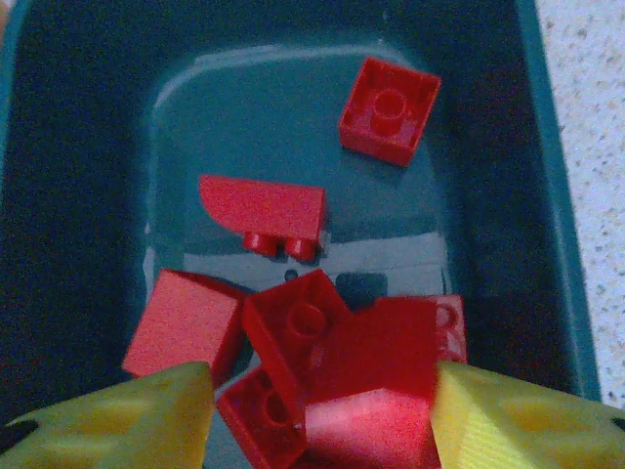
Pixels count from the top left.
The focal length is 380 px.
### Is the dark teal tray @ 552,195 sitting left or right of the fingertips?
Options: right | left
right

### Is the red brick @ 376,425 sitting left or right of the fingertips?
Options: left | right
right

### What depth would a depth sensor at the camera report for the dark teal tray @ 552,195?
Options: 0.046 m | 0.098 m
0.098 m

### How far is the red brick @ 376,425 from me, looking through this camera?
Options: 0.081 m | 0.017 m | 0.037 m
0.081 m

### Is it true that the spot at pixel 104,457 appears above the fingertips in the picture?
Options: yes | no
no

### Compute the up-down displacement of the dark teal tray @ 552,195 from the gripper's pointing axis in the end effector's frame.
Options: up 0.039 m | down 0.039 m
up 0.039 m

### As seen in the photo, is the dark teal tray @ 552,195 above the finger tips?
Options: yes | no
yes

